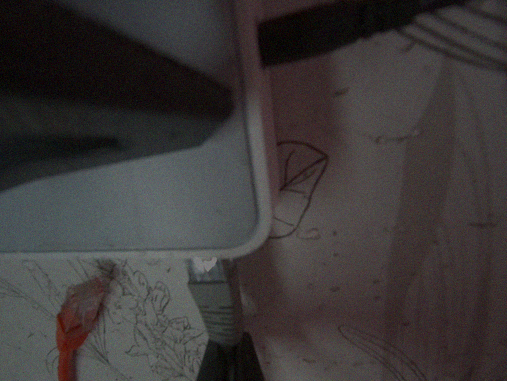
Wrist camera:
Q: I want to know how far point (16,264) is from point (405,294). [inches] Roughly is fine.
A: Roughly 6 in
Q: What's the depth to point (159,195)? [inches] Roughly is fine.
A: Roughly 2 in
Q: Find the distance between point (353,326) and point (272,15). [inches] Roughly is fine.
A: Roughly 4 in
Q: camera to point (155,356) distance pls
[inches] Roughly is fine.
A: Roughly 5 in
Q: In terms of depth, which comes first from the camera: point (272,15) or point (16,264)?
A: Point (272,15)
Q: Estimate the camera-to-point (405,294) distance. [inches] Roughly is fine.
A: Roughly 3 in
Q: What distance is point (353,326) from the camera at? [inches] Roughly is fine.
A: Roughly 4 in
